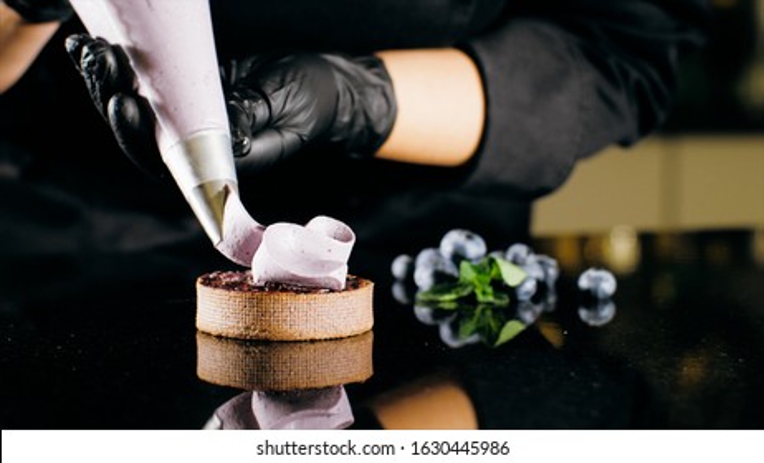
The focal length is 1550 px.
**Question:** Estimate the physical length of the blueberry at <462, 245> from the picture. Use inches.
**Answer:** I'd put the blueberry at <462, 245> at 0.9 in.

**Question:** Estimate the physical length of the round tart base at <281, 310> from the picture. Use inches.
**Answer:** I'd put the round tart base at <281, 310> at 2.8 in.

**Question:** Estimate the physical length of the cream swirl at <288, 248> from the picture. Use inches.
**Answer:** I'd put the cream swirl at <288, 248> at 2.0 in.

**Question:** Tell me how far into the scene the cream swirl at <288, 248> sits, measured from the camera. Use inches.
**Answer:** Roughly 25.0 in.

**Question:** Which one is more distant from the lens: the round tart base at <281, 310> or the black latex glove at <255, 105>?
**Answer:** I'd go with the black latex glove.

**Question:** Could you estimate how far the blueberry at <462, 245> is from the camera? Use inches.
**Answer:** It's 29.6 in away.

